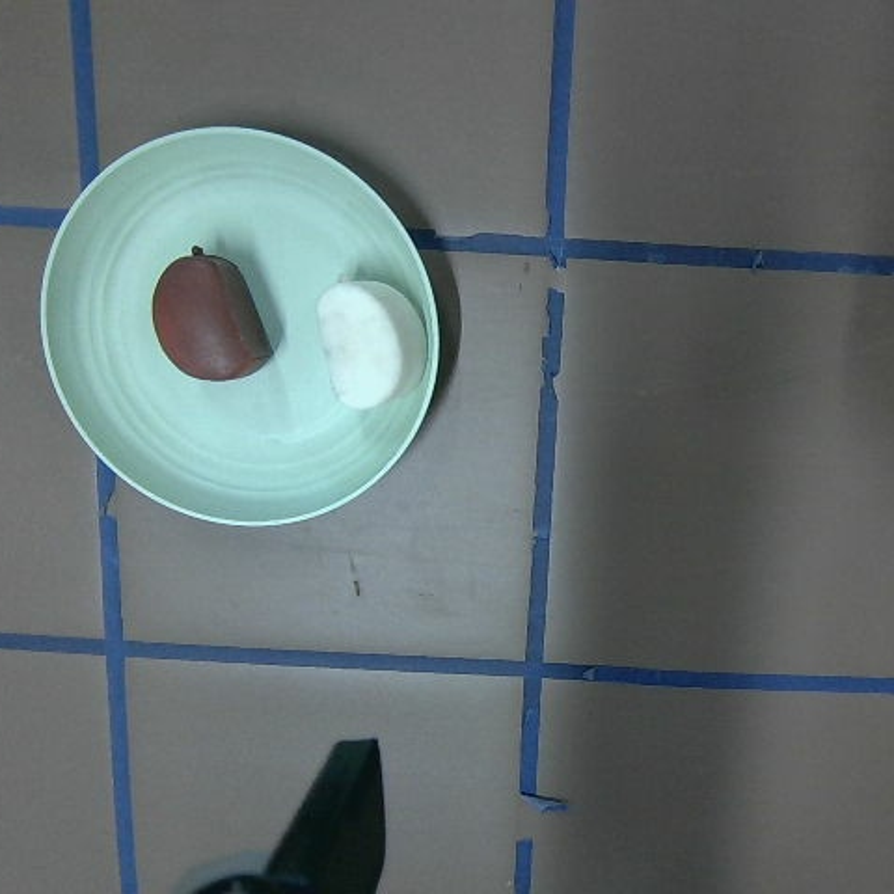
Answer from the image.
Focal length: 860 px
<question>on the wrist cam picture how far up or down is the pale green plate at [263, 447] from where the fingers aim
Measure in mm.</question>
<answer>23 up</answer>
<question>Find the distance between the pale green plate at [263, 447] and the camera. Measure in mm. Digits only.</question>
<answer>470</answer>
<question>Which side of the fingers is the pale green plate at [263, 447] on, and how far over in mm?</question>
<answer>183 left</answer>
